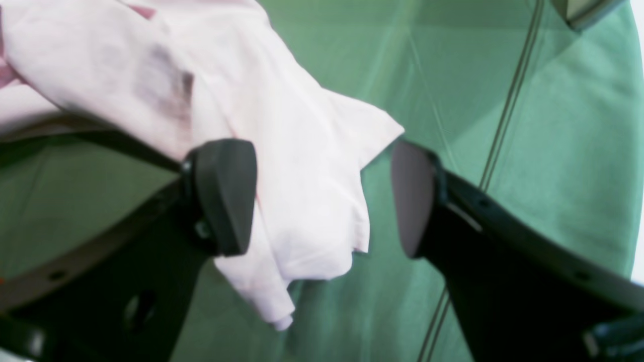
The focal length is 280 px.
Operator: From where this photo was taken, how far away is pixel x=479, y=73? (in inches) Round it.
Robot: About 11 in.
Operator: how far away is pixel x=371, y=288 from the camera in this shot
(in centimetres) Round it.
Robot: About 24 cm.
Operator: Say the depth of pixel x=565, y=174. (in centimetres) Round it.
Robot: About 28 cm.
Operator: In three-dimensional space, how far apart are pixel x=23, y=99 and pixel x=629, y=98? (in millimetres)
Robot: About 568 mm.
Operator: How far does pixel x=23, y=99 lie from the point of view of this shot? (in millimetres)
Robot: About 198 mm.
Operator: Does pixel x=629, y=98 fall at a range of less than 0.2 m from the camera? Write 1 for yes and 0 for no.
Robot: 0
